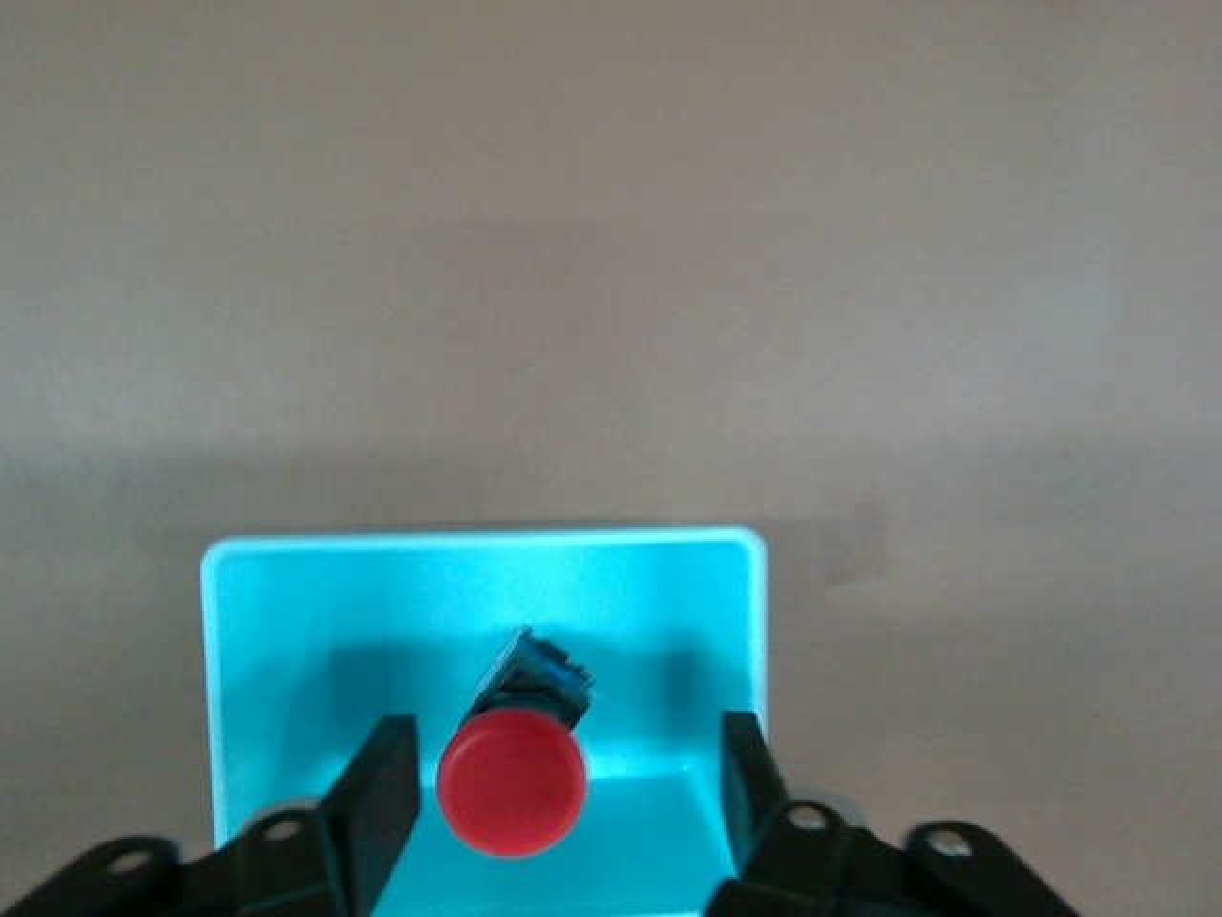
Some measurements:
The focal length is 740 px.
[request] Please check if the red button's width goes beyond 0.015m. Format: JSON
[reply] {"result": true}
